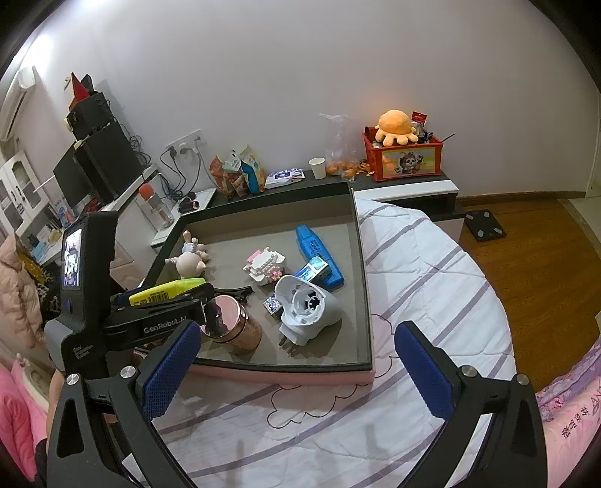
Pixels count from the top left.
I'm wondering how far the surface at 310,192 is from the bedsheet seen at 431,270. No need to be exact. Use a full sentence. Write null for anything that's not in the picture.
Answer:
Taking depth into account, the bedsheet seen at 431,270 and the surface at 310,192 are 189 mm apart.
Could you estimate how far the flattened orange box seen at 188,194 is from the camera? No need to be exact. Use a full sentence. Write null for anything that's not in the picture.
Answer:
null
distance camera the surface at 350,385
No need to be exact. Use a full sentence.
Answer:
The camera's distance to the surface at 350,385 comes out to 181 mm.
